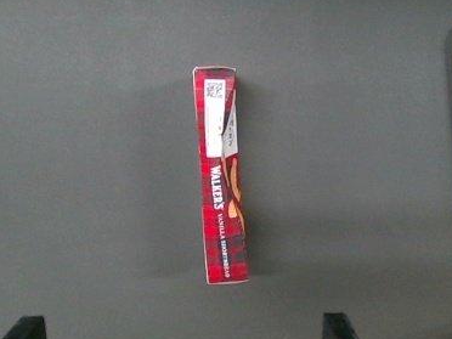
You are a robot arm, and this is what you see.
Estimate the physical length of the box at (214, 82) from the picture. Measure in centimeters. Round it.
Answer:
The longest side of the box at (214, 82) is approximately 21 centimeters.
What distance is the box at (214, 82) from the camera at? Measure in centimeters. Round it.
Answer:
Looking through the camera, the box at (214, 82) is about 44 centimeters away.
